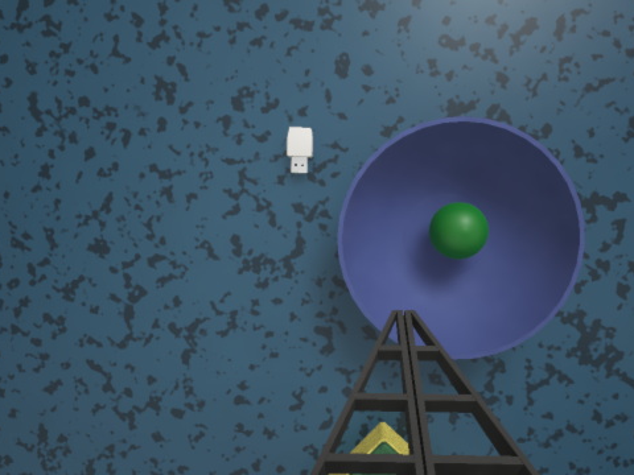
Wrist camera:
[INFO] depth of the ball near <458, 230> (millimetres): 255
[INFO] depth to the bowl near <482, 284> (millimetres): 290
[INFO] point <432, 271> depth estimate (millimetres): 298
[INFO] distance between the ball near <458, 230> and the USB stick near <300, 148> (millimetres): 128
